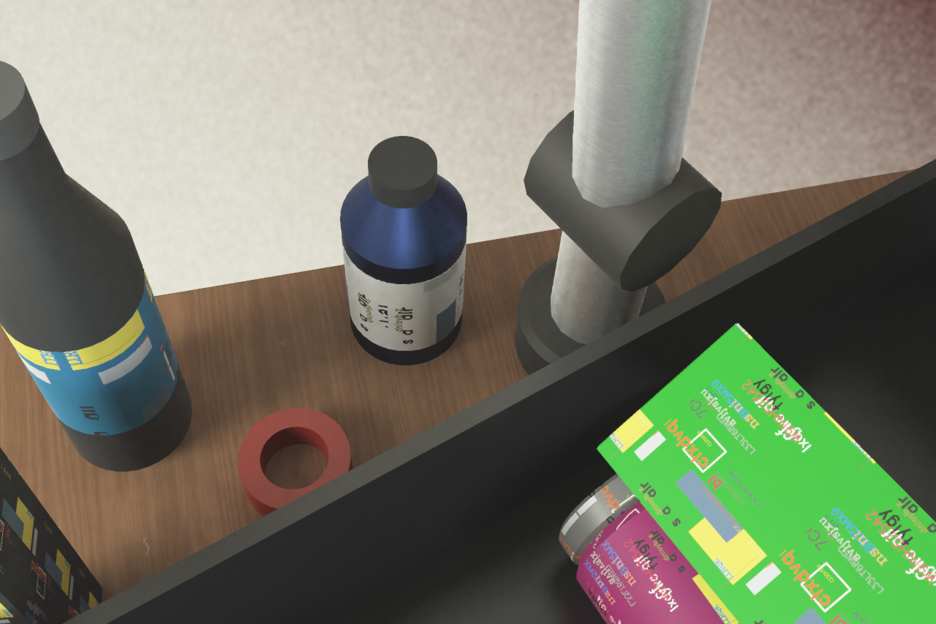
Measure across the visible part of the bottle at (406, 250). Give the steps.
Physical size: about 5.6 cm
Edges: (343, 250), (465, 250)
Size in pixels = 465 - 343 = 122 px
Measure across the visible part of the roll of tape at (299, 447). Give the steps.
Physical size: about 5.1 cm
Edges: (241, 478), (339, 426)
Size in pixels = sqrt((339 - 241)^2 + (478 - 426)^2) = 111 px
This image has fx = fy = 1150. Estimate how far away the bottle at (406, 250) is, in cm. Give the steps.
Depth = focal length * physical size / size in pixels = 1150 * 5.6 / 122 = 52.8 cm
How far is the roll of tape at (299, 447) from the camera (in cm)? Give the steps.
Depth = focal length * physical size / size in pixels = 1150 * 5.1 / 111 = 52.8 cm
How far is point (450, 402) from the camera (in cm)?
57.8
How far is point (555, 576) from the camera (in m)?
0.530
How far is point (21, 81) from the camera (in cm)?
37.6
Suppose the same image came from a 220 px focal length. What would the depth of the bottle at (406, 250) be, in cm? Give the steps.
Depth = focal length * physical size / size in pixels = 220 * 5.6 / 122 = 10.1 cm
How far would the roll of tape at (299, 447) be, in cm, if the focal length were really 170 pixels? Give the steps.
Depth = focal length * physical size / size in pixels = 170 * 5.1 / 111 = 7.8 cm
